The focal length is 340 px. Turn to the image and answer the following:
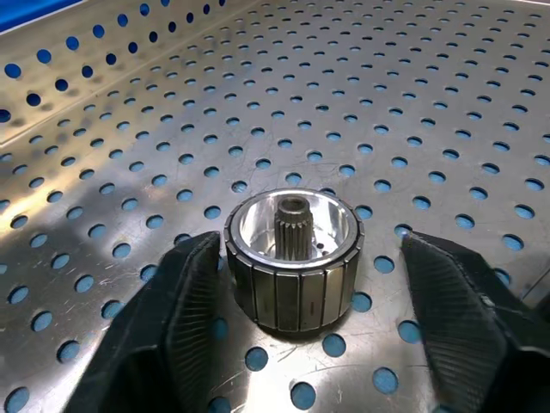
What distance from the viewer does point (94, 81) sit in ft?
0.614

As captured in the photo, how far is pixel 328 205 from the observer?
97mm

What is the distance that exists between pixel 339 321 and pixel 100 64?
0.182 metres

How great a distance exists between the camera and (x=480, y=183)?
4.87 inches

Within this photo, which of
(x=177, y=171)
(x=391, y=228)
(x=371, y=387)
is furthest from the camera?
(x=177, y=171)

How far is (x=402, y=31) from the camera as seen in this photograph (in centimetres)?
20.7

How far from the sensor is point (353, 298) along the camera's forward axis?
0.330 feet

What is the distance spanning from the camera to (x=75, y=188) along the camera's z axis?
5.49 inches

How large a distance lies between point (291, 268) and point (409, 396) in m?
0.043

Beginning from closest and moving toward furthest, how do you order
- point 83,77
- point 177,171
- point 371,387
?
point 371,387
point 177,171
point 83,77

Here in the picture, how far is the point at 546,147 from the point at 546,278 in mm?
64

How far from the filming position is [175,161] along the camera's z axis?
0.477 feet

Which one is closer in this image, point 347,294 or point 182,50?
point 347,294

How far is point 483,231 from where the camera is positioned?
111 millimetres

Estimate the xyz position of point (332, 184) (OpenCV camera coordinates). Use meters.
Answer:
(0.024, -0.008, 0.130)

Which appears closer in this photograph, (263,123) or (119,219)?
(119,219)

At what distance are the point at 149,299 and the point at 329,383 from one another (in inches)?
1.97

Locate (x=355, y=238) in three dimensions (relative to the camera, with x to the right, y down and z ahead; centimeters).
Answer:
(2.2, 0.8, 8.5)

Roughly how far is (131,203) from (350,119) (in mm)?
103

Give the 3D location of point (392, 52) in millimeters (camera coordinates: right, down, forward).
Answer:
(70, -88, 191)

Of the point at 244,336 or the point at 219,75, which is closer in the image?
the point at 244,336

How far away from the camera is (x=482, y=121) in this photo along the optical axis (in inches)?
5.77

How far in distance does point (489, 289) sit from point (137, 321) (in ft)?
0.227
